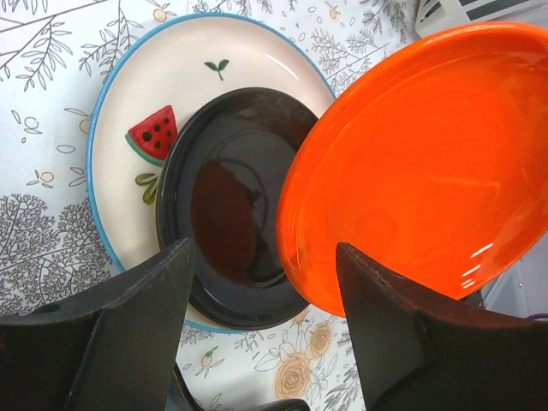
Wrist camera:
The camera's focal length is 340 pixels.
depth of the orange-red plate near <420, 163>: 15.2 centimetres.
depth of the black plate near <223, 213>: 19.9 centimetres.
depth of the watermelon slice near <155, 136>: 19.2 centimetres.
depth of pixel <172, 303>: 11.8 centimetres.
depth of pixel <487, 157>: 15.8 centimetres.
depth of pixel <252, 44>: 22.8 centimetres.
